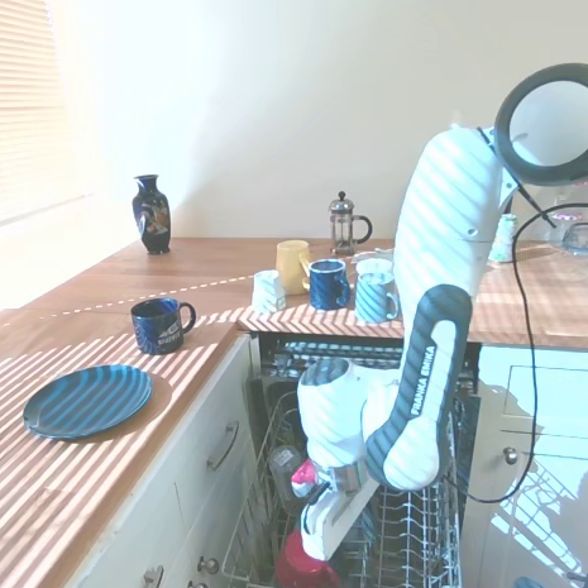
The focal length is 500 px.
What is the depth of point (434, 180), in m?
0.53
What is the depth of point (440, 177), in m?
0.52
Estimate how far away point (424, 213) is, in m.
0.54
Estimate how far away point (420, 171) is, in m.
0.54
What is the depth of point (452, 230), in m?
0.53
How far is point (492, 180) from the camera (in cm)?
51.5
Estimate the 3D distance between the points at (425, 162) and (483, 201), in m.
0.07
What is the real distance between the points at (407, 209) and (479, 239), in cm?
8.2
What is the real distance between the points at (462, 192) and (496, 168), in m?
0.04
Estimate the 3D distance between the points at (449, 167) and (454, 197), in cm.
3.1
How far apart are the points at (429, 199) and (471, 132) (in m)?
0.08
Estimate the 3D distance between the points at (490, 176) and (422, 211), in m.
0.07
